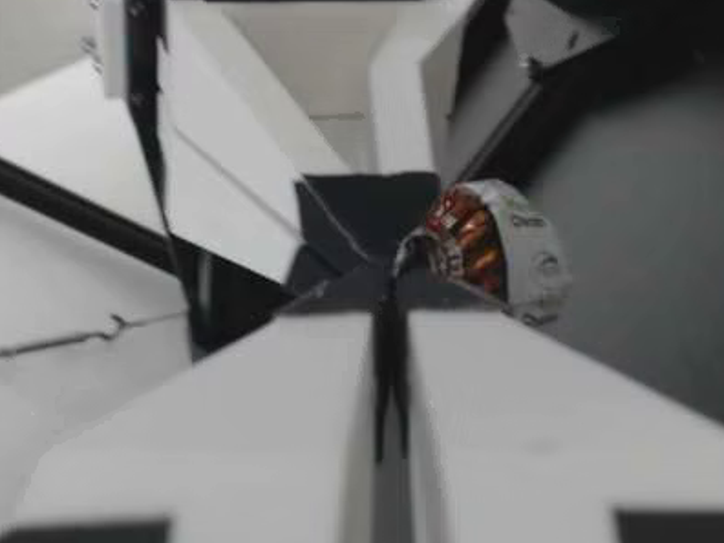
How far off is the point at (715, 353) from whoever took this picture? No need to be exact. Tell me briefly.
In this image, the depth of the point at (715, 353) is roughly 441 millimetres.
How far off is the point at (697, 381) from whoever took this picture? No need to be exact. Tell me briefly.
In this image, the depth of the point at (697, 381) is roughly 444 millimetres.
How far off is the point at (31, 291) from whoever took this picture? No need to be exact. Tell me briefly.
In this image, the depth of the point at (31, 291) is roughly 853 millimetres.
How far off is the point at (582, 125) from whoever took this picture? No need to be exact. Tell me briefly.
In this image, the depth of the point at (582, 125) is roughly 618 millimetres.
